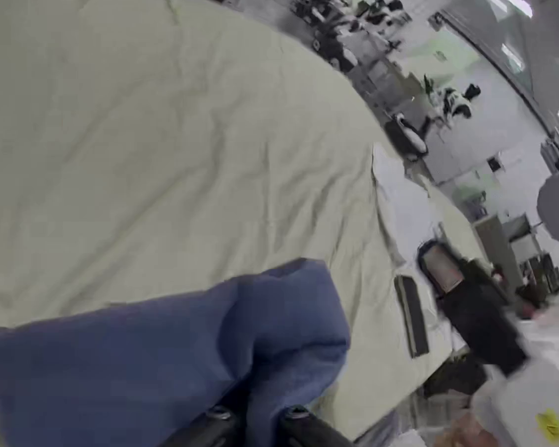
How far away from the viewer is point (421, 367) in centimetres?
44.4

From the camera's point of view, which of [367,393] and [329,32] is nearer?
[367,393]

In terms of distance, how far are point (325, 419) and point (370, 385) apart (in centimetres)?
10.2

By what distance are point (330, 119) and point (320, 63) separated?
1.513 feet

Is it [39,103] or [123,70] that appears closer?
[39,103]

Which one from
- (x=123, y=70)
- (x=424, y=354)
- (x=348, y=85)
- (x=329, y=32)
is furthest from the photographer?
(x=329, y=32)

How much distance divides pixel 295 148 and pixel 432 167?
4.683m

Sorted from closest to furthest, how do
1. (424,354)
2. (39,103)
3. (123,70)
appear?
(39,103) < (123,70) < (424,354)

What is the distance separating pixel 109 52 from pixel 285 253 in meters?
0.389

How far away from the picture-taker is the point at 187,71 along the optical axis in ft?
1.336

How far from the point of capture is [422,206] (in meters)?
0.790

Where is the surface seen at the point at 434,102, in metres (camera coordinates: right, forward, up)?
(2.229, 3.508, 1.806)

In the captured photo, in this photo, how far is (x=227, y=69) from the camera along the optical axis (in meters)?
0.489

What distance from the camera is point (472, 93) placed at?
3165 millimetres

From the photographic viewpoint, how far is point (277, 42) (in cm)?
79.0

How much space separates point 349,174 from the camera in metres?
0.581

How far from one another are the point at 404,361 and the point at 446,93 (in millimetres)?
4248

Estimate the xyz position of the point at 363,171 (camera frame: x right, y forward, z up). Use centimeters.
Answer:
(19.5, 64.3, 12.5)

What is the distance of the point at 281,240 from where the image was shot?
1.167 feet

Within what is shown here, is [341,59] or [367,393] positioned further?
[341,59]

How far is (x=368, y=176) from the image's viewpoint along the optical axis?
2.152ft

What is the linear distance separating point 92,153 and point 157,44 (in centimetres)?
29.0

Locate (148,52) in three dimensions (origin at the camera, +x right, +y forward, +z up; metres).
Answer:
(-0.199, 0.375, 0.286)
